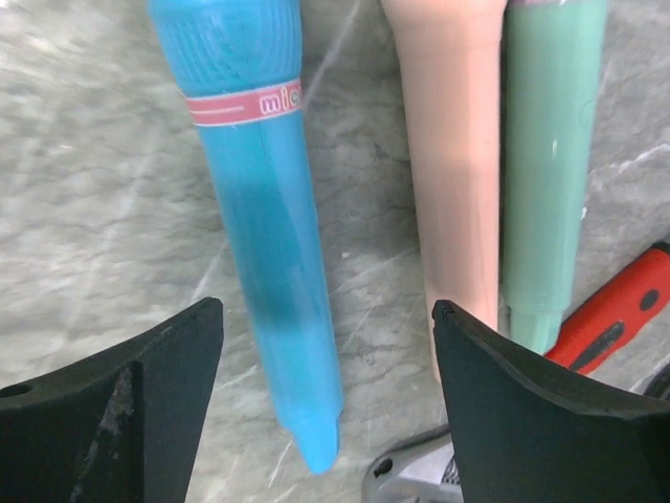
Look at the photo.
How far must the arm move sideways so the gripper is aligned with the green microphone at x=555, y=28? 8.0 centimeters right.
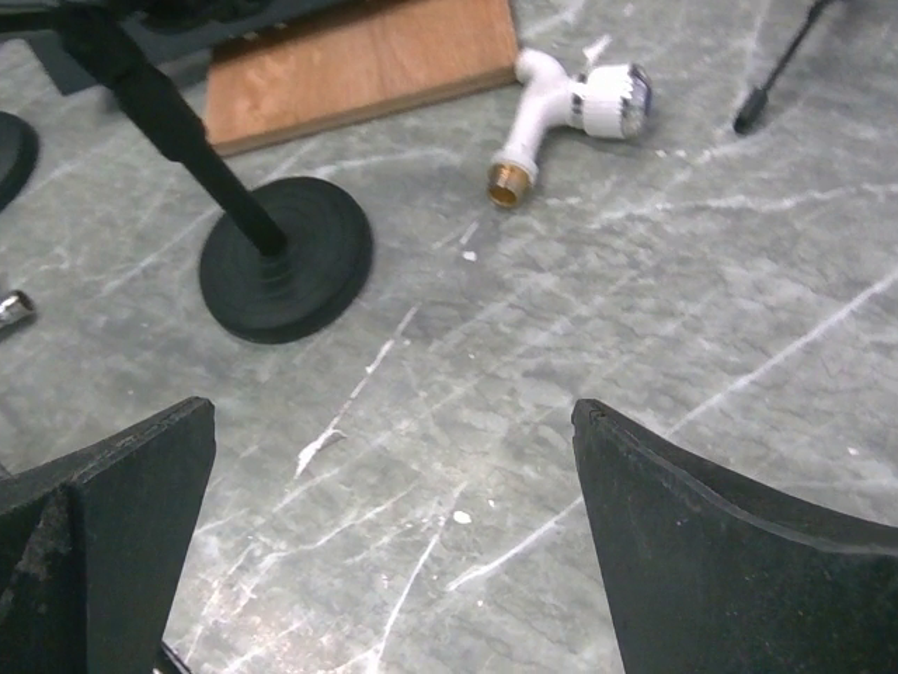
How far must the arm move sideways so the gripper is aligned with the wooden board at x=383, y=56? 1.6 centimeters left.
